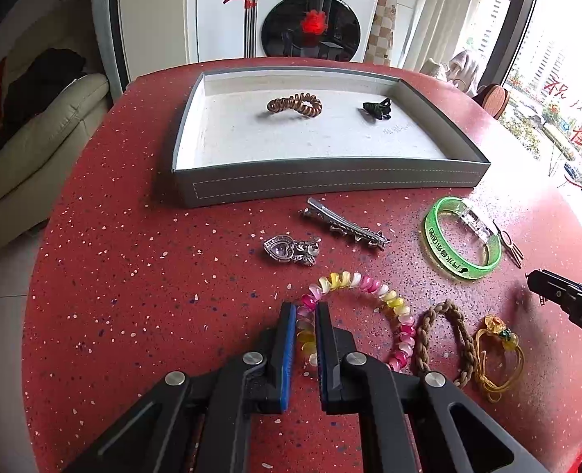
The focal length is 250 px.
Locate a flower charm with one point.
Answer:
(497, 349)

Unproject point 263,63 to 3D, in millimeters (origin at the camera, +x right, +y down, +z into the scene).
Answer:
(-55, -320, 387)

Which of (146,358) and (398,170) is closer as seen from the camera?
(146,358)

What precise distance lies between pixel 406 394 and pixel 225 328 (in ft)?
0.329

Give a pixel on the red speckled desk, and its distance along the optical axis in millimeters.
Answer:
(139, 292), 138 millimeters

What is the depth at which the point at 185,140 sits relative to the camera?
0.187 meters

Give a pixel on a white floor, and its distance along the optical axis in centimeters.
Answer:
(323, 137), 23.3 centimeters

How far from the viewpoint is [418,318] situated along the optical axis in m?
0.138

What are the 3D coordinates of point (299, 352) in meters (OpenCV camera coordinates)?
(0.004, 0.061, 0.124)

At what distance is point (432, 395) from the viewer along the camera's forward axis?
0.053 metres

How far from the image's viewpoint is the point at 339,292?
147 millimetres

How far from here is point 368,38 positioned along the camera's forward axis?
1014mm

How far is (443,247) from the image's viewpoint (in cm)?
15.7

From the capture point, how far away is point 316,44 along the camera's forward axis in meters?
0.991

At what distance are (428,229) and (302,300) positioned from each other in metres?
0.111

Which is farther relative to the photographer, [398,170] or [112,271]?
[398,170]

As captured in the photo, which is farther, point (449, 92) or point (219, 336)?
point (449, 92)

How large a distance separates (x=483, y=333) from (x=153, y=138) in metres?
0.351

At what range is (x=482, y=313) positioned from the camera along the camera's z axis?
0.140m

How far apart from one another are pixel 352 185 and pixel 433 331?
12.2 centimetres
